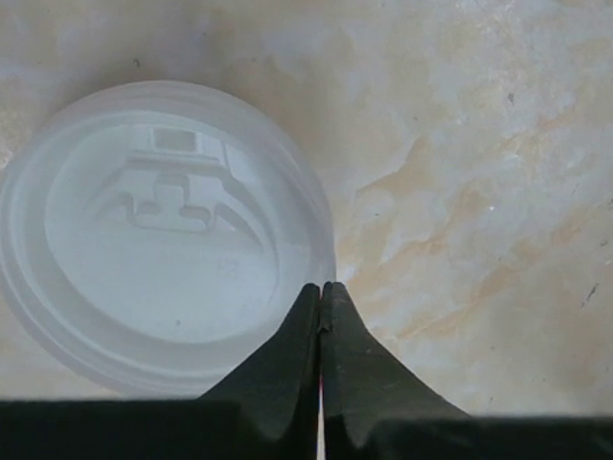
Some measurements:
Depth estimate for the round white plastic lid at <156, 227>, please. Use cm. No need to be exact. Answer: 18 centimeters.
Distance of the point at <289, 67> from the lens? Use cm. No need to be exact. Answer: 18 centimeters.
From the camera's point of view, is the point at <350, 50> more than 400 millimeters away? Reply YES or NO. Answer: NO.
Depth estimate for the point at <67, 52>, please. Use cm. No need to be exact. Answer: 17 centimeters.
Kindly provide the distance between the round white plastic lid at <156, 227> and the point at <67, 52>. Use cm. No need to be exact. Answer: 6 centimeters.
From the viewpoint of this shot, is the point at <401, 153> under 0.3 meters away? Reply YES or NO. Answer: YES.
